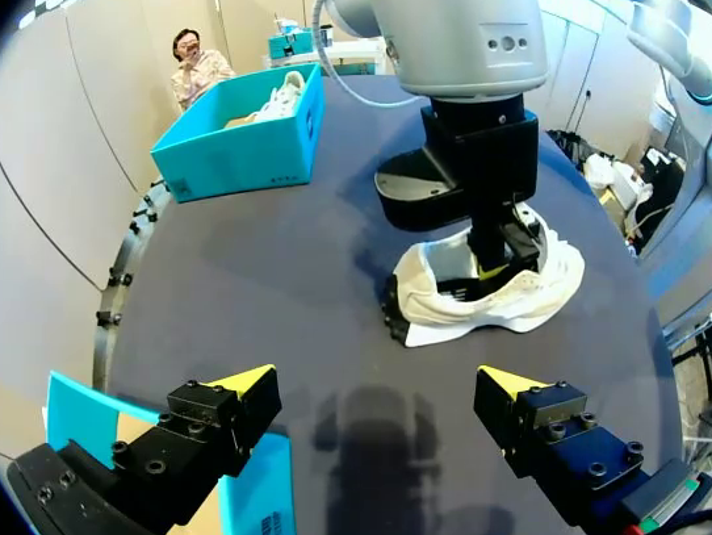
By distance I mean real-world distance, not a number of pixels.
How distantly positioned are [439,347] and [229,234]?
0.369 m

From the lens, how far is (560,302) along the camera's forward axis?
0.918 feet

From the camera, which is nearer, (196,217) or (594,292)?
(594,292)

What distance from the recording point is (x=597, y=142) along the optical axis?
5.528ft

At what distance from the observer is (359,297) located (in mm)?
355

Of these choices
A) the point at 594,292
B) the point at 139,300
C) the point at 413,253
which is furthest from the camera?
the point at 139,300

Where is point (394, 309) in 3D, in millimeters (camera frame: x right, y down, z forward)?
(43, 47, 306)

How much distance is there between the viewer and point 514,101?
11.9 cm

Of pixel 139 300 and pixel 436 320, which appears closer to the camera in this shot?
pixel 436 320

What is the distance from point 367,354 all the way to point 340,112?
2.039ft

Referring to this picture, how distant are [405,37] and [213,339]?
1.247 feet

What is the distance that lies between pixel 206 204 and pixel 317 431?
452mm

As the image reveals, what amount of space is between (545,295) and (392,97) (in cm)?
69.8

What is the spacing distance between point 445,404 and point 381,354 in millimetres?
95

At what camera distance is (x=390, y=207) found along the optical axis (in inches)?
7.09

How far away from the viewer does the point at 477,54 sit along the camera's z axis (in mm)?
90

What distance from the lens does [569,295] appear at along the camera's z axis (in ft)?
0.916

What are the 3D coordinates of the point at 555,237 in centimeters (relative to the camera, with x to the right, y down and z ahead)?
(24.9, -3.8, 28.3)

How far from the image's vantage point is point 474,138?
0.445ft

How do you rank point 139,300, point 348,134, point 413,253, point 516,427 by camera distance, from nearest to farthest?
1. point 516,427
2. point 413,253
3. point 139,300
4. point 348,134

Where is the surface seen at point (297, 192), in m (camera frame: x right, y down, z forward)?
(-0.106, -0.133, 0.479)

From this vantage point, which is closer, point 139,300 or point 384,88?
point 139,300

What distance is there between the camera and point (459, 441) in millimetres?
246
